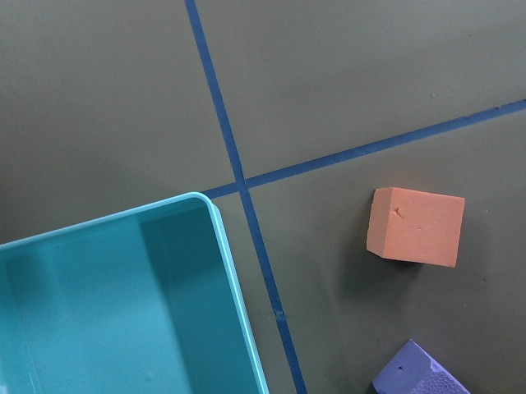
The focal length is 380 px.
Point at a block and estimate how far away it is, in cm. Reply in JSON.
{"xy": [413, 225], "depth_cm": 32.5}
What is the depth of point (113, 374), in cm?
38.1
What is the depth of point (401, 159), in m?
0.382
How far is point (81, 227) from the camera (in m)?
0.279
